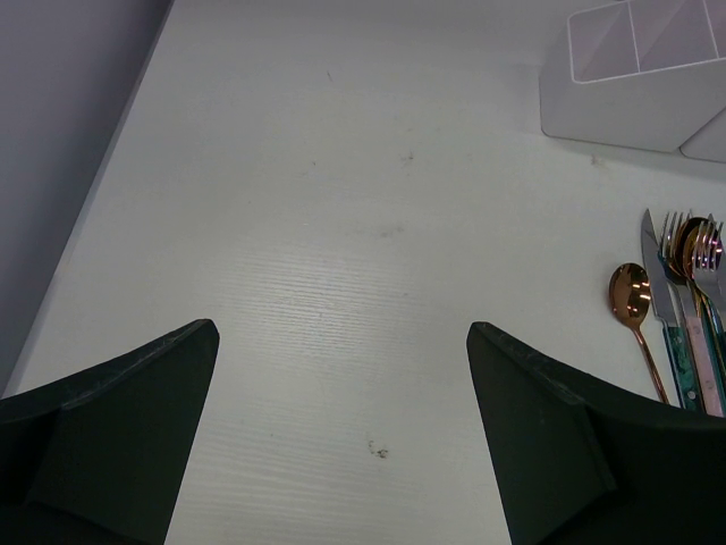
**Is the knife at (682, 363) left or right of the robot hand?**
right

**Determine how far the end effector tips are from the gold spoon at (629, 290). Answer in mm.**
317 millimetres

**Is the white organiser box at (633, 76) sitting left or right of the fingertips?**
right

